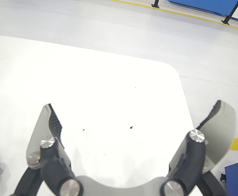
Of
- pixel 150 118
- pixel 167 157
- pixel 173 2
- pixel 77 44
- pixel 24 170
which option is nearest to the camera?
pixel 24 170

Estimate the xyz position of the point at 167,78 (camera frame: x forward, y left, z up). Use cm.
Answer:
(38.0, -13.0, 5.4)

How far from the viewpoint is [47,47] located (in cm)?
39.4

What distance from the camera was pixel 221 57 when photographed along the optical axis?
1.709 metres

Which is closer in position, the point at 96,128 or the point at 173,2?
the point at 96,128

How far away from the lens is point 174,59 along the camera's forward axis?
1.523 meters

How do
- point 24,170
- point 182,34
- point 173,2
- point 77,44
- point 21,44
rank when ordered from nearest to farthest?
1. point 24,170
2. point 21,44
3. point 77,44
4. point 182,34
5. point 173,2

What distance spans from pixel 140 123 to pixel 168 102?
0.099m

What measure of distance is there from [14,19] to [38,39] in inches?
22.30

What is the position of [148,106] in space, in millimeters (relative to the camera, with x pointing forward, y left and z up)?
(311, -63, -21)

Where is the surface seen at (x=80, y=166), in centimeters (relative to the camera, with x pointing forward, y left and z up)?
(21.9, 6.3, -11.0)

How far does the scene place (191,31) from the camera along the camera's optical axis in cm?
202.6

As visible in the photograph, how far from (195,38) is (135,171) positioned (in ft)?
7.300

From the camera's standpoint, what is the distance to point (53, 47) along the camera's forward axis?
0.397m

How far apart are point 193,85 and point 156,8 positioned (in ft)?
5.998

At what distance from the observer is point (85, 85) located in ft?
1.071

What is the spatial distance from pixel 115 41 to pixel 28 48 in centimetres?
131.0

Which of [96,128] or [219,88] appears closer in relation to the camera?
[96,128]

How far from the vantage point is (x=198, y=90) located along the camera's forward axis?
1.299 m

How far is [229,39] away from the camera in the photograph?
2085mm

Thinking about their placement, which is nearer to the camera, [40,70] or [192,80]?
[40,70]

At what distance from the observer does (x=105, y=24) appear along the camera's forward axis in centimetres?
180.1

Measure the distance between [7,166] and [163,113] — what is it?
0.957 feet
